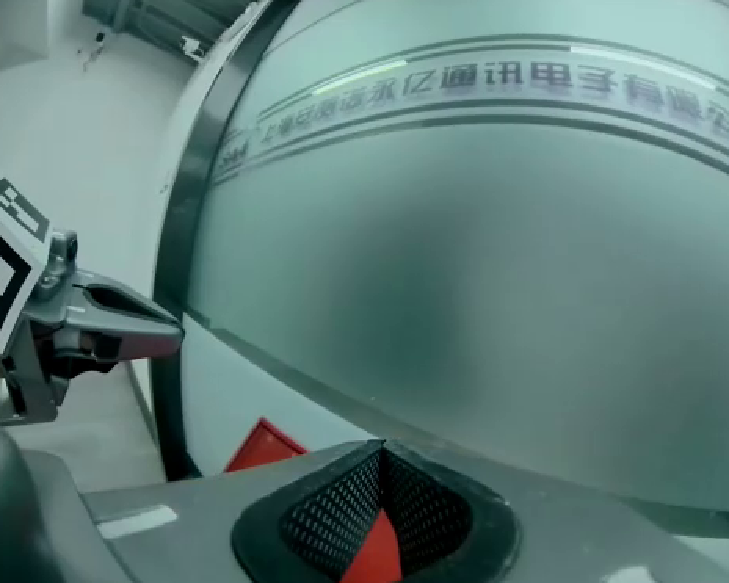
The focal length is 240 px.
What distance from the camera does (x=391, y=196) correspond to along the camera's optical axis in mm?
337

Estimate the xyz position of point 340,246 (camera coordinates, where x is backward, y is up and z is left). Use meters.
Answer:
(-0.375, 0.071, 0.037)

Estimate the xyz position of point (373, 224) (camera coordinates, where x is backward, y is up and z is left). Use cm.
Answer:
(-34.7, 9.8, -1.3)

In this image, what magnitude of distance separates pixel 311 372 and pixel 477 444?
278 mm

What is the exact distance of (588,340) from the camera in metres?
0.18

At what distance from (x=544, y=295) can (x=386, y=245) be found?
8.28 inches

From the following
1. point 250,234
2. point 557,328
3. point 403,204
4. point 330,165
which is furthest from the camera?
point 250,234

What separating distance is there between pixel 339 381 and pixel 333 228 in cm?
24.7

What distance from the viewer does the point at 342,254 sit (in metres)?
0.37

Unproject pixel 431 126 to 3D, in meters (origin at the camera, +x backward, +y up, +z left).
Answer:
(-0.315, 0.249, -0.095)

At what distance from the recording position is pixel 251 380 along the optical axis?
47.8cm

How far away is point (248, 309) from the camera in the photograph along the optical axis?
19.81 inches

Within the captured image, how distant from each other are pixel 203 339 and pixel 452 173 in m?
0.76

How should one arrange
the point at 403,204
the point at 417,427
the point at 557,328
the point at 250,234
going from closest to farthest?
1. the point at 557,328
2. the point at 417,427
3. the point at 403,204
4. the point at 250,234

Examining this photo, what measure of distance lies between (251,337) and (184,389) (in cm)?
57.0

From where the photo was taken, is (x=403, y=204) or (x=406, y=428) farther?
(x=403, y=204)

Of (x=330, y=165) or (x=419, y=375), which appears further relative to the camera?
(x=330, y=165)

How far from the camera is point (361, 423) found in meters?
0.32

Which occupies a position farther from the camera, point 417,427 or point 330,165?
point 330,165

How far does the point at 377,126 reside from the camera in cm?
36.9

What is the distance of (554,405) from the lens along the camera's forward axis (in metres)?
0.19

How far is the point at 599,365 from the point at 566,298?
3.24 inches

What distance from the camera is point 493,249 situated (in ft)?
0.83
